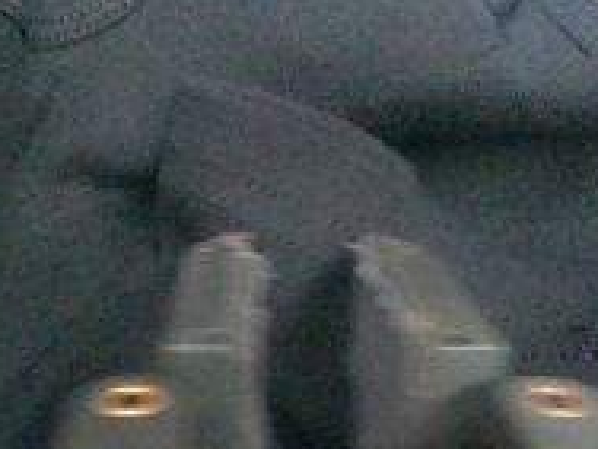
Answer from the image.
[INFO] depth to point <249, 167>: 4.1 in
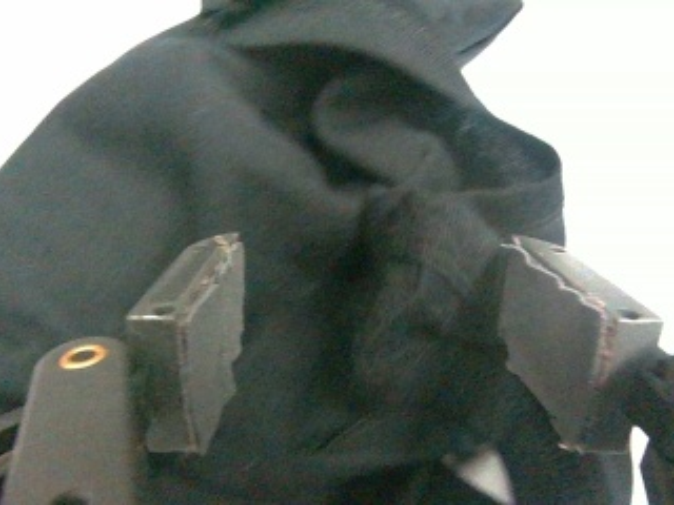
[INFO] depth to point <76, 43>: 8.6 in
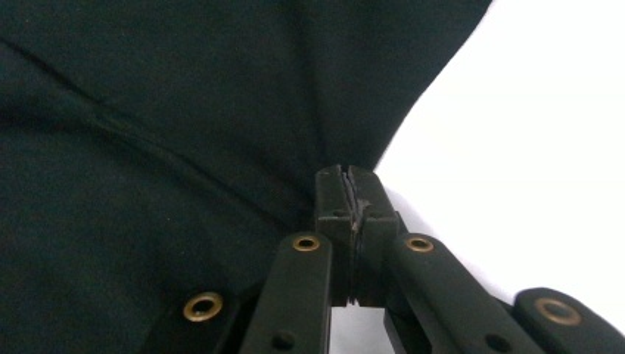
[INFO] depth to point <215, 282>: 4.7 in
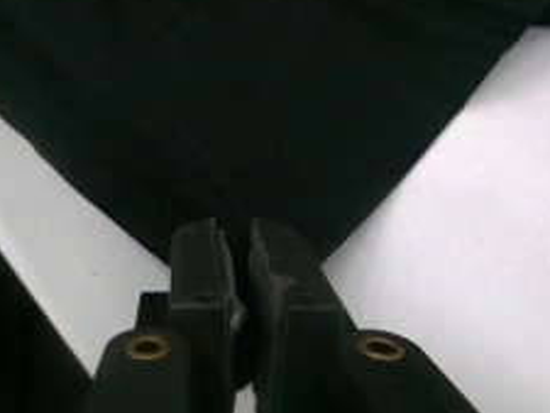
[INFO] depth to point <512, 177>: 8.6 in
